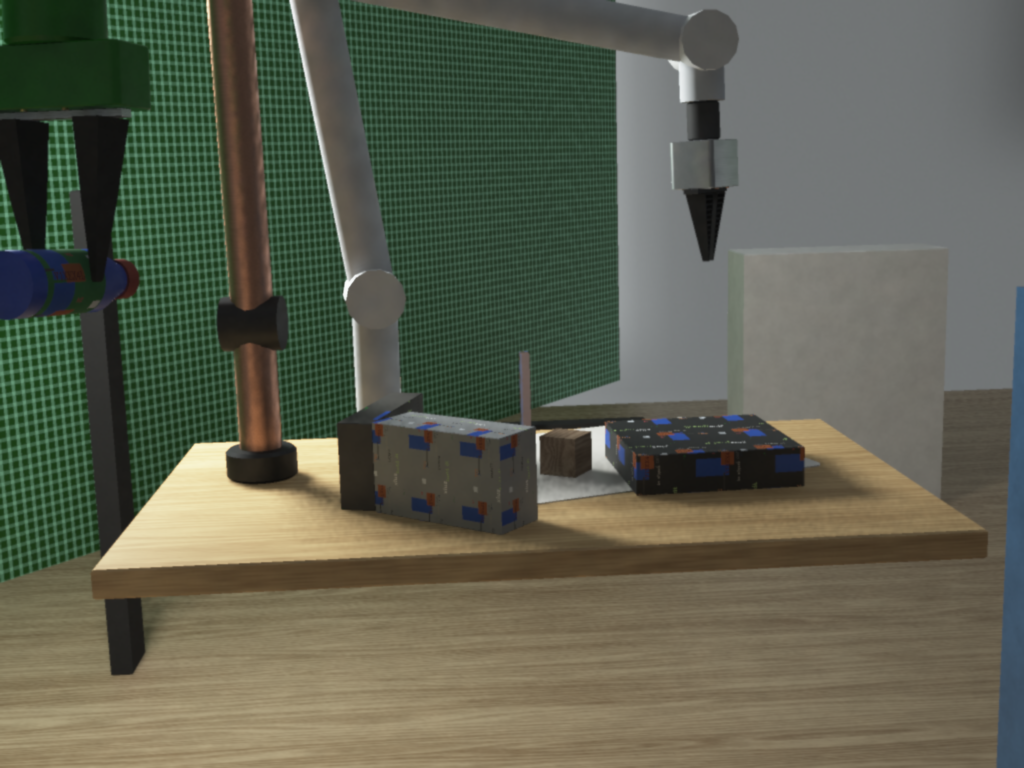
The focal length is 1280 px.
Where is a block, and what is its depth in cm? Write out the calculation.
Pixel: (565, 452)
Endpoints: (565, 429), (565, 476)
Apparent size = 476 - 429 = 47 px
Actual size: about 5.3 cm
Distance = focal length * actual size / apparent size = 1280 * 5.3 / 47 = 144.3 cm
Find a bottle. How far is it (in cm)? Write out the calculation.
Pixel: (59, 283)
Endpoints: (68, 249), (70, 313)
Apparent size = sqrt((70 - 68)^2 + (313 - 249)^2) = 64 px
Actual size: about 4.4 cm
Distance = focal length * actual size / apparent size = 1280 * 4.4 / 64 = 88.0 cm
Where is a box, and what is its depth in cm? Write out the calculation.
Pixel: (703, 454)
Endpoints: (608, 459), (804, 449)
Apparent size = sqrt((804 - 608)^2 + (459 - 449)^2) = 196 px
Actual size: about 22.5 cm
Distance = focal length * actual size / apparent size = 1280 * 22.5 / 196 = 146.9 cm
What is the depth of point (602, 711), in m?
2.764
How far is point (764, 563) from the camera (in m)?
1.203
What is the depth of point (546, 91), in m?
5.965
